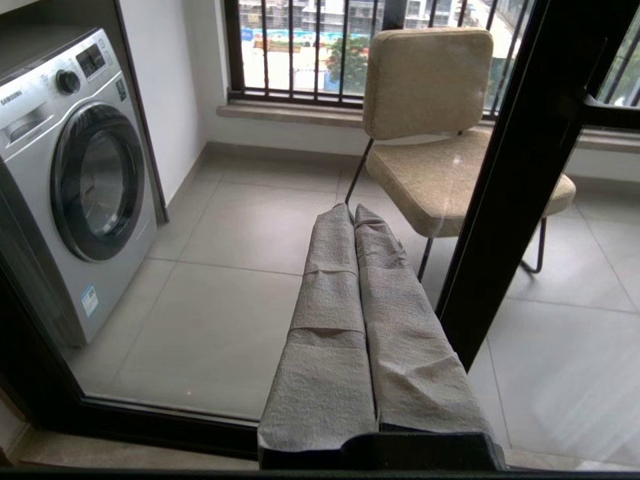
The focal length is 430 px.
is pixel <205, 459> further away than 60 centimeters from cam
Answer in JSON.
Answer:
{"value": true}
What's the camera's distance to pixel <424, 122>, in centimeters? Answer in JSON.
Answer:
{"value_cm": 161}
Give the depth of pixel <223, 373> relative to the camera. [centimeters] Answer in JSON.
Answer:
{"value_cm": 128}
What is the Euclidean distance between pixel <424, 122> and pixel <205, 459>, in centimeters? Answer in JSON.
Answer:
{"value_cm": 130}
